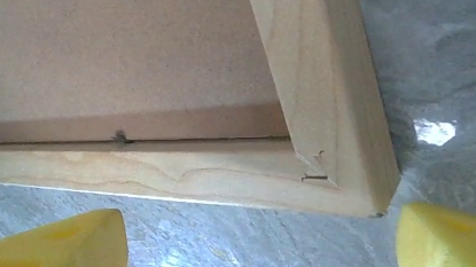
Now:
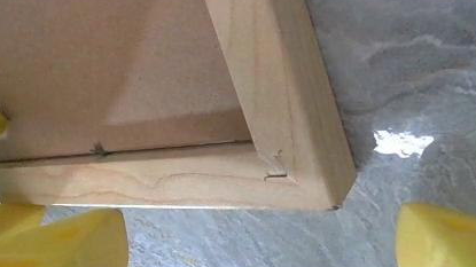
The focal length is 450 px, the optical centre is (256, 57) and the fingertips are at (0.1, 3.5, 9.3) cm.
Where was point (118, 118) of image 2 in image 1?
[142, 106]
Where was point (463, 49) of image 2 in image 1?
out of view
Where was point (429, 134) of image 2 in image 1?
out of view
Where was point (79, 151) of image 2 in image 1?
[99, 138]
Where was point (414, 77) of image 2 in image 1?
out of view
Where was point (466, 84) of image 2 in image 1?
out of view
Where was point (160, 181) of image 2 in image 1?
[185, 174]
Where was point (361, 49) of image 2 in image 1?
[427, 32]
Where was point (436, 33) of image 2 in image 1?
out of view
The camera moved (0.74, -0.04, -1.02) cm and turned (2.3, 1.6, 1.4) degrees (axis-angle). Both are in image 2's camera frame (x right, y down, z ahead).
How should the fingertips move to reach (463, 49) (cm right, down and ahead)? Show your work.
Match in image 1: out of view, so can't triangulate
Depth by eye: about 8.6 cm
Right of the camera = (x - centre x) * depth / focal length = (463 - 256) * 8.6 / 450 = 4.0 cm
Down from the camera = (y - centre y) * depth / focal length = (49 - 57) * 8.6 / 450 = -0.2 cm
Offset = (right, down, depth) - fingertips = (4.0, -0.2, 8.6) - (0.1, 3.5, 9.3) = (3.9, -3.7, -0.7) cm
Between the fingers? no
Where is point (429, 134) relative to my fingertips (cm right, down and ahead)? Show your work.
Match in image 1: out of view, so can't triangulate
Depth by eye: about 9.4 cm
Right of the camera = (x - centre x) * depth / focal length = (429 - 256) * 9.4 / 450 = 3.6 cm
Down from the camera = (y - centre y) * depth / focal length = (134 - 57) * 9.4 / 450 = 1.6 cm
Offset = (right, down, depth) - fingertips = (3.6, 1.6, 9.4) - (0.1, 3.5, 9.3) = (3.5, -1.9, 0.1) cm
Between the fingers? maybe
